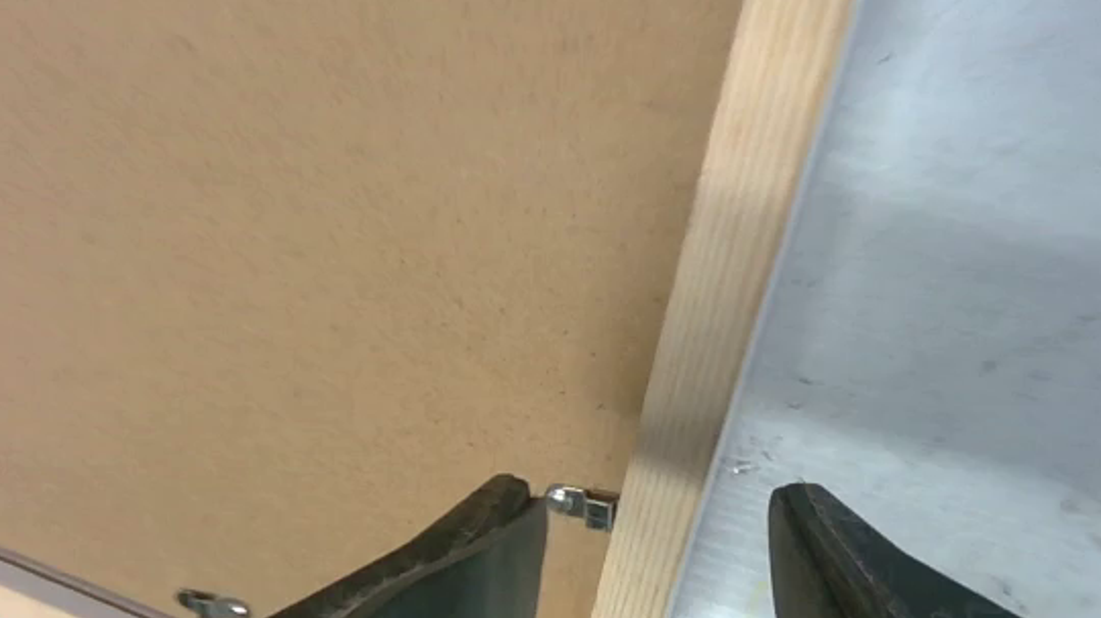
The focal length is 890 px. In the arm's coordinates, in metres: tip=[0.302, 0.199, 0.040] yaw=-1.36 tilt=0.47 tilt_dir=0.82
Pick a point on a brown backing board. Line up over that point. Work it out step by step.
Brown backing board: pixel (259, 151)
Spot straight below the gripper: (679, 440)
Offset right in the picture ≈ -0.092 m
Offset up in the picture ≈ 0.043 m
Picture right, in the arm's axes = (cos(yaw), sin(yaw)) = (cos(-1.36), sin(-1.36)) = (0.209, -0.978)
Picture up, in the arm's axes = (-sin(yaw), cos(yaw)) = (0.978, 0.209)
Move = offset right × picture right + offset up × picture up = -0.092 × (0.209, -0.978) + 0.043 × (0.978, 0.209) = (0.023, 0.099) m
Target = tip + move = (0.302, 0.199) + (0.023, 0.099) = (0.325, 0.298) m
Length of the move = √(0.023² + 0.099²) = 0.102 m
Lined up already (within 0.02 m)? 0.102 ≥ 0.02, so no
